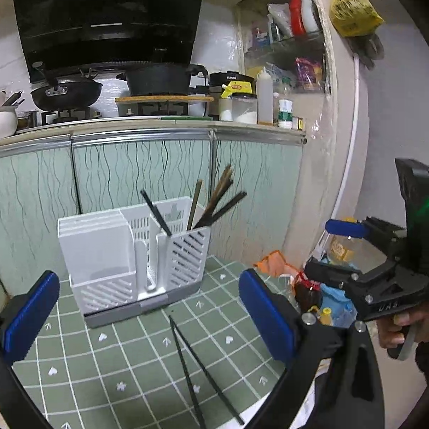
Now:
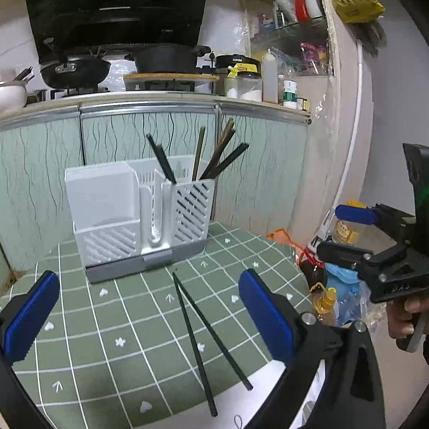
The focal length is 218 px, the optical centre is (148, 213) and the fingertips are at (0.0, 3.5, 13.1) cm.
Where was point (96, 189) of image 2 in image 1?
[90, 243]
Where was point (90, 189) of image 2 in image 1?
[85, 243]
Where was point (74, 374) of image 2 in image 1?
[80, 416]
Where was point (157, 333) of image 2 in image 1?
[155, 376]
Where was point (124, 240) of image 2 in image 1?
[121, 290]
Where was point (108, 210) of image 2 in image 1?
[103, 261]
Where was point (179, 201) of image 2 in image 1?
[174, 251]
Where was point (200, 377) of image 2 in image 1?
[196, 416]
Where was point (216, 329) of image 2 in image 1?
[211, 371]
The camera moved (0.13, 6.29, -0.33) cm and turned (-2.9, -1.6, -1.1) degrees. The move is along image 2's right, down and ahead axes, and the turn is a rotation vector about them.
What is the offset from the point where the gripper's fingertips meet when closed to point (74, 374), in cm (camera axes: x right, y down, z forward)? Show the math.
In image 1: (80, 416)
Lens distortion: too large to triangulate
Depth ≈ 20.8 cm
Right of the camera ≈ -9.4 cm
Down from the camera ≈ 20.5 cm
From the fingertips = (right, down, depth) - fingertips = (-9.4, 20.5, 20.8) - (0.0, 3.5, 13.1) = (-9.4, 17.0, 7.7) cm
Would closing now pinch that exact spot? no
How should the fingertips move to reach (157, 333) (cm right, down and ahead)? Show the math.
In image 1: (155, 376)
Lens distortion: too large to triangulate
Depth ≈ 27.2 cm
Right of the camera ≈ 1.3 cm
Down from the camera ≈ 16.9 cm
From the fingertips = (right, down, depth) - fingertips = (1.3, 16.9, 27.2) - (0.0, 3.5, 13.1) = (1.3, 13.4, 14.1) cm
Would closing now pinch that exact spot? no
